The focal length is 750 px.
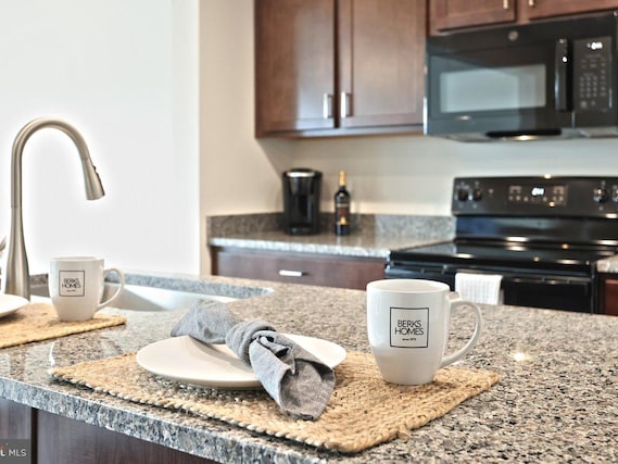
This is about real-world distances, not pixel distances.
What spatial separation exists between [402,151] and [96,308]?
2.50m

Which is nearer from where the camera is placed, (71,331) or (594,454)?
(594,454)

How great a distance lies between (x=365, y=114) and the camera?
11.0 ft

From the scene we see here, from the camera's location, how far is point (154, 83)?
12.3ft

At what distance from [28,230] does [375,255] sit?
8.02 feet

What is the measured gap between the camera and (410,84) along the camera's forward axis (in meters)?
3.23

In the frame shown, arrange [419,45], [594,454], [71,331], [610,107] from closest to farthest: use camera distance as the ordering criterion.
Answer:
1. [594,454]
2. [71,331]
3. [610,107]
4. [419,45]

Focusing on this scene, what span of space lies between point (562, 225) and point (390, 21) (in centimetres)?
113

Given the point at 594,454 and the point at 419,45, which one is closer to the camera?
the point at 594,454

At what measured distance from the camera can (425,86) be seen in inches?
122

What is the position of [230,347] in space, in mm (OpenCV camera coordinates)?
(-95, 140, 914)

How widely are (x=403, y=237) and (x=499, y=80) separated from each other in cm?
94

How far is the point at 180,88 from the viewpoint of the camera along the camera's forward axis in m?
3.48

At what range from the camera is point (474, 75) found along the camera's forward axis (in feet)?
9.84

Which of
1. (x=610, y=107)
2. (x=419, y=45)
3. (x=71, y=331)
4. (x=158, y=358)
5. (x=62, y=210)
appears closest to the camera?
(x=158, y=358)

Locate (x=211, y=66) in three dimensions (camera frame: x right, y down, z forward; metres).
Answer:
(-0.45, -0.76, 3.46)

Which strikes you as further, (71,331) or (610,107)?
(610,107)

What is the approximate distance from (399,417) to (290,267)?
2.48 metres

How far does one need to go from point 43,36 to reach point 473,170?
255cm

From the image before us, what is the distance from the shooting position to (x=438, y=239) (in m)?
3.48

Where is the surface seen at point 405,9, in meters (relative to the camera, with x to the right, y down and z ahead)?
(0.41, -0.95, 3.20)

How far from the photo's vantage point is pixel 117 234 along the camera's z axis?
3.96 meters

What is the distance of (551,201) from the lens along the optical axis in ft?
10.4
